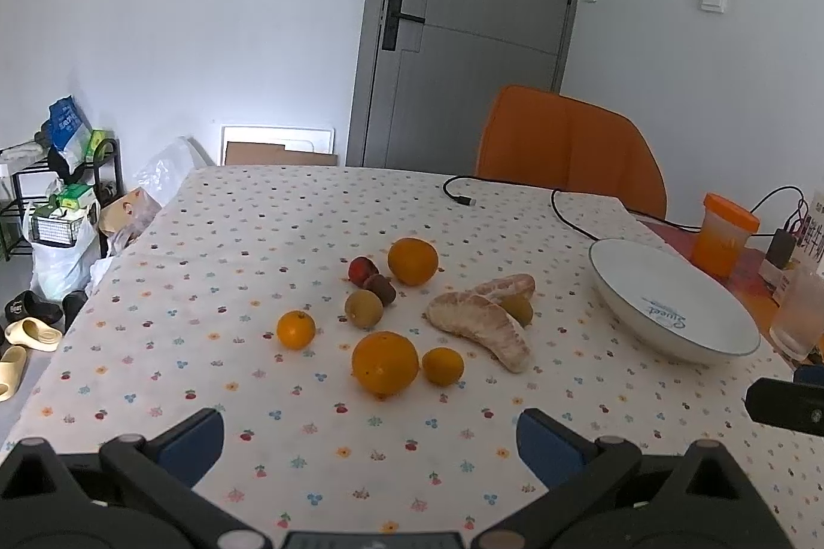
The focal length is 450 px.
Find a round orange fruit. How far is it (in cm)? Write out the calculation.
Location: (295, 326)
Edge pixels: (276, 330), (315, 330)
Size in the image = 315 − 276 = 39 px
Actual size ≈ 2.5 cm
Depth = focal length × actual size ÷ size in the image = 450 × 2.5 ÷ 39 = 28.8 cm
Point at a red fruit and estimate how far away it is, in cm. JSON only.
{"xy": [362, 267], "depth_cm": 35.4}
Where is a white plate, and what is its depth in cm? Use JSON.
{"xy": [664, 299], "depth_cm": 41.3}
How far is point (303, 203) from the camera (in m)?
0.500
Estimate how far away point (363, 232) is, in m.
0.450
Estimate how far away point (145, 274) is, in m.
0.338
